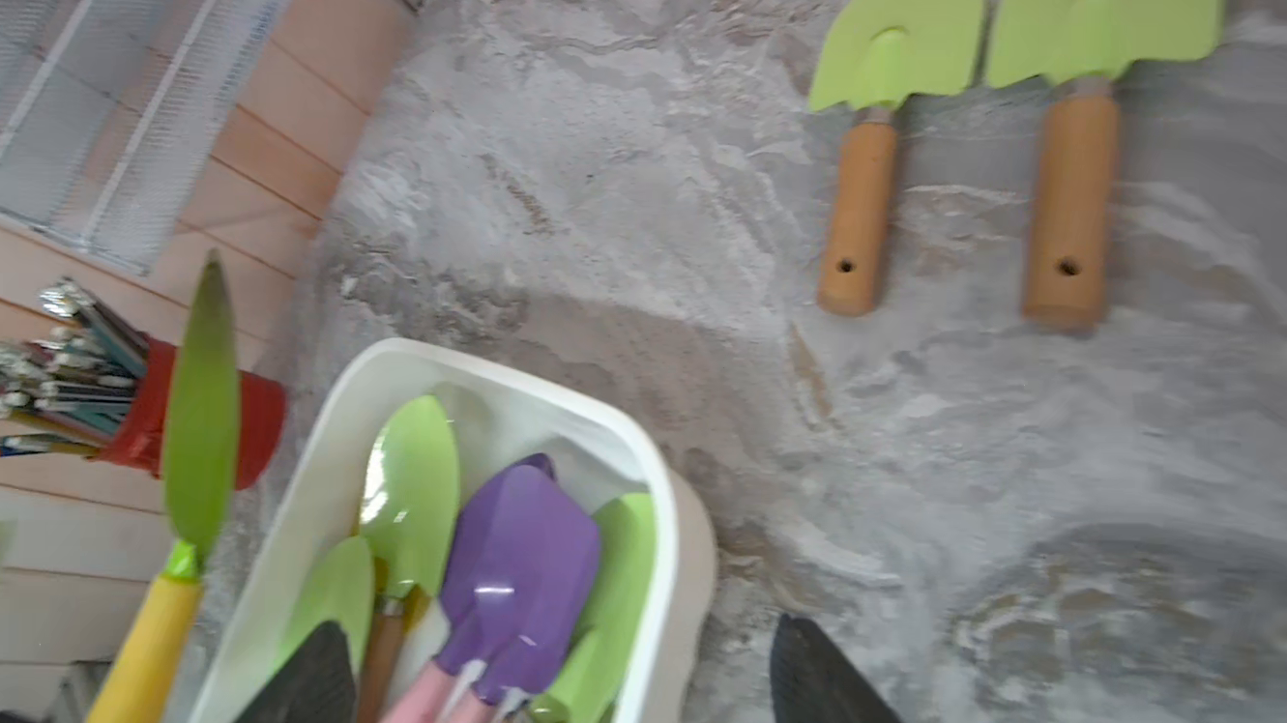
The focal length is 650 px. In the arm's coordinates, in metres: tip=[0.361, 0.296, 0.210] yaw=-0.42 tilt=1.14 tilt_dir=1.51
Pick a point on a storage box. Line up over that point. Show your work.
Storage box: pixel (695, 571)
Spot straight below the gripper: (910, 697)
Error right in the picture ~ -0.054 m
Error up in the picture ~ 0.037 m
Picture right, in the arm's axes = (cos(yaw), sin(yaw)) = (cos(-0.42), sin(-0.42)) = (0.913, -0.408)
Picture up, in the arm's axes = (-sin(yaw), cos(yaw)) = (0.408, 0.913)
Move = error right * picture right + error up * picture up = -0.054 * (0.913, -0.408) + 0.037 * (0.408, 0.913) = (-0.034, 0.056) m
Target = tip + move = (0.361, 0.296) + (-0.034, 0.056) = (0.327, 0.352) m
Length of the move = sqrt((-0.034)**2 + 0.056**2) = 0.066 m
Lined up already (within 0.02 m)? 0.066 >= 0.02, so no
